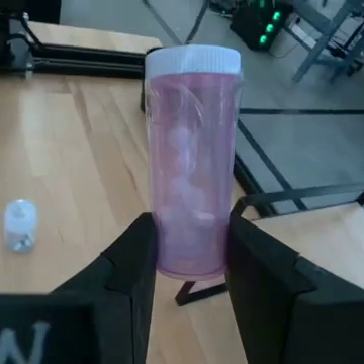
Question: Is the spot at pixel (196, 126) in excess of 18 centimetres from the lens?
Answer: no

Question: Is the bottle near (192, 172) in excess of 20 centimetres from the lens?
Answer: no

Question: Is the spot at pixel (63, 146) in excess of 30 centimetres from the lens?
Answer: yes

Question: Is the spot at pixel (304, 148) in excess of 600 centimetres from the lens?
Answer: no

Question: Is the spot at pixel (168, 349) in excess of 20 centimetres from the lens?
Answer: yes

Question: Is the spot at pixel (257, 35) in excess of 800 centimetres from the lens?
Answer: no

